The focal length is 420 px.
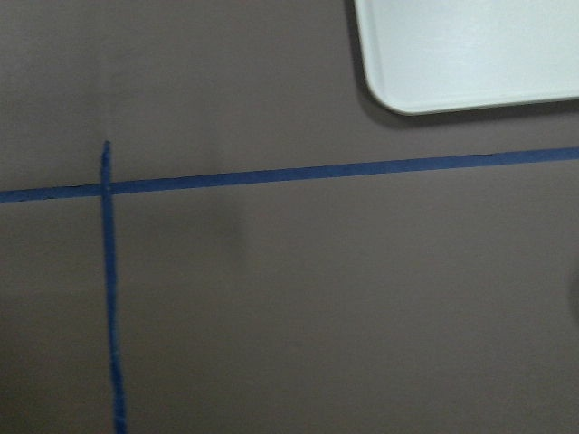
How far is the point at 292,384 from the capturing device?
314 mm

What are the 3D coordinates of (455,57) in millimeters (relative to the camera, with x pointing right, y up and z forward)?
(131, 128, 332)

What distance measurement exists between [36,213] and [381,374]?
0.964 ft

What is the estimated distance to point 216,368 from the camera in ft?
1.043

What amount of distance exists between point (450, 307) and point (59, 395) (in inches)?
11.97

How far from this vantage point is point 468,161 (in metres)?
0.326

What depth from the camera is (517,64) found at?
33.1 centimetres

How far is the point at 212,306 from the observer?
322mm

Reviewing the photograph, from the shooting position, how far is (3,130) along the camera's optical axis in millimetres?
339

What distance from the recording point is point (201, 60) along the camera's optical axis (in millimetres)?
339

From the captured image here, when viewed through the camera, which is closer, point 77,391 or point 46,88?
point 77,391

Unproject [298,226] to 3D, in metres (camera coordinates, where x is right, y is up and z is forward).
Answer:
(0.007, -0.005, 0.325)

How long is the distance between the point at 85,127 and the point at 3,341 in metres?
0.178

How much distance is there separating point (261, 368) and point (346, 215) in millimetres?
132

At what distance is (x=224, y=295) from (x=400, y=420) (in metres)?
0.159

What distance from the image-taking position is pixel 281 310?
320 millimetres

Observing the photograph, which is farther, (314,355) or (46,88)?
(46,88)

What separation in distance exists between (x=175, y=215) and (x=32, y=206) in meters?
0.115

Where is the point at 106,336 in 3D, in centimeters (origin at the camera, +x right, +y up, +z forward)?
(-14.1, -9.0, 32.2)

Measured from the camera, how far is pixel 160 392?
31.8 cm
